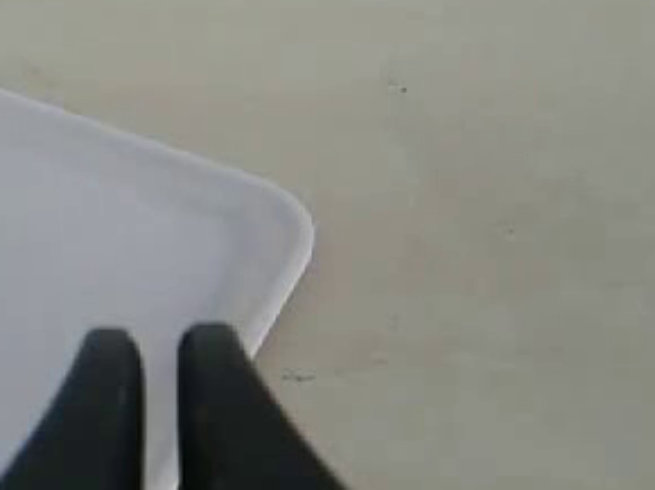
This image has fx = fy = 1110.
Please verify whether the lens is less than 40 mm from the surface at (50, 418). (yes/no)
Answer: No.
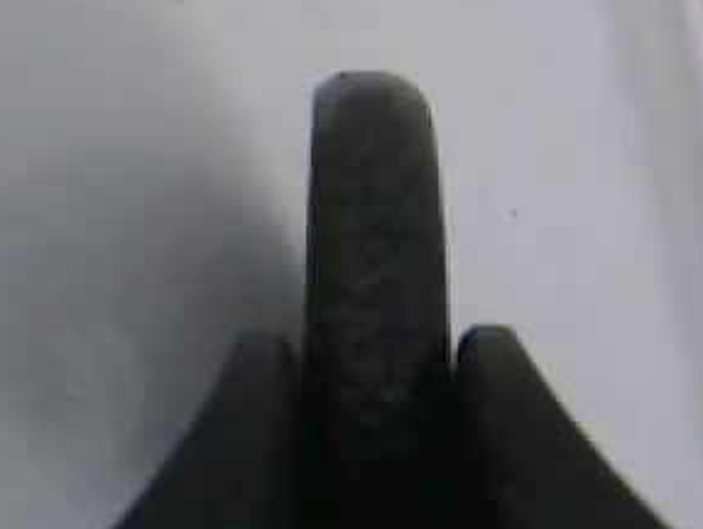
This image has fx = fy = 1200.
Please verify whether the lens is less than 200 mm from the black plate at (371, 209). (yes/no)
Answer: Yes.
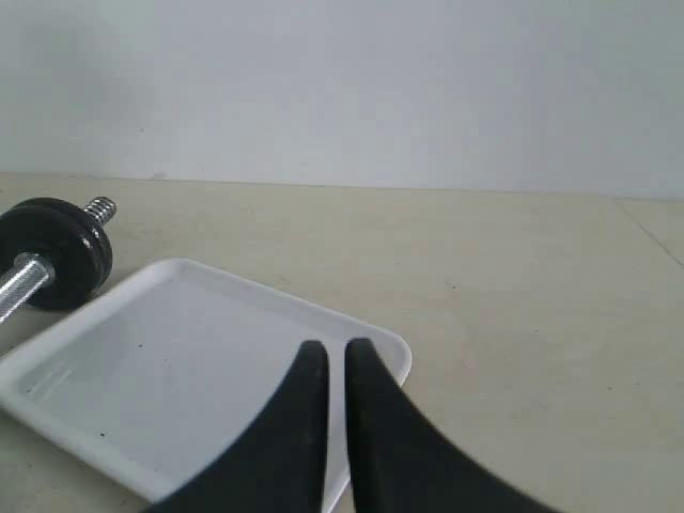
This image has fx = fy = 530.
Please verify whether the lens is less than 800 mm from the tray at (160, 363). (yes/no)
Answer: Yes.
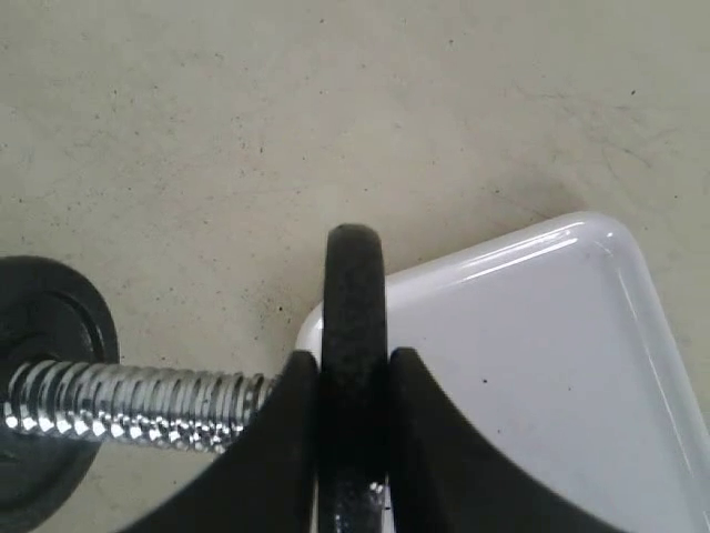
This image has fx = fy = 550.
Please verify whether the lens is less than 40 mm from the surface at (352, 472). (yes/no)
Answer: No.
